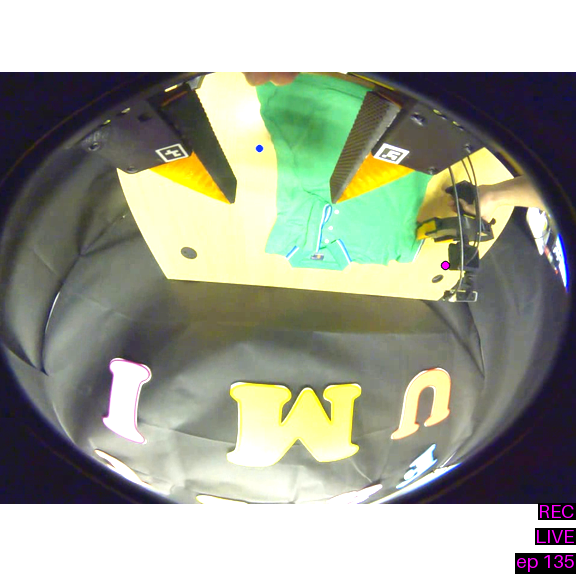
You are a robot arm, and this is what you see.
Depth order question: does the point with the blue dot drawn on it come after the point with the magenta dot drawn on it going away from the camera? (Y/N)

N

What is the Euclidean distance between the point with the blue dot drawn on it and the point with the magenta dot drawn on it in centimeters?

They're about 65.7 centimeters apart.

